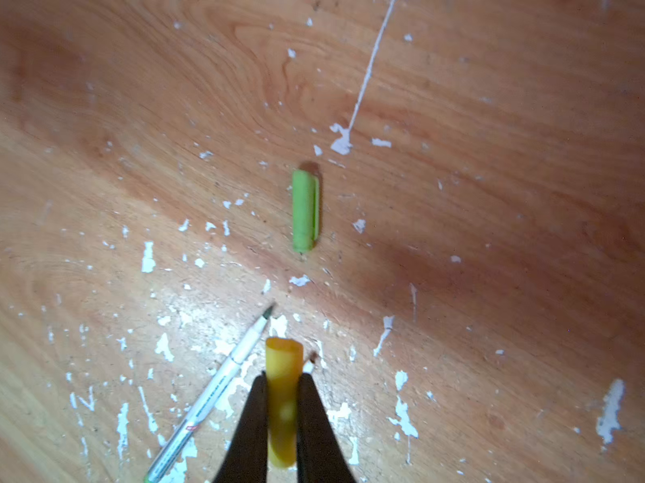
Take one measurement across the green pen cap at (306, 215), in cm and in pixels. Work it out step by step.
Actual size ≈ 4.2 cm
Edge pixels: (306, 170), (306, 252)
Size in pixels = 252 - 170 = 82 px
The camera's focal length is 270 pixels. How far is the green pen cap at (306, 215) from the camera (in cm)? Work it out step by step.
Distance = focal length · actual size / size in pixels = 270 · 4.2 / 82 = 13.8 cm
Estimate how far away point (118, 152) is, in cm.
18.6
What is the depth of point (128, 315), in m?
0.185
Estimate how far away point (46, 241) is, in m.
0.201
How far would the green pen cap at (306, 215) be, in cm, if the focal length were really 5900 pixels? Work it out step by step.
Distance = focal length · actual size / size in pixels = 5900 · 4.2 / 82 = 302.2 cm
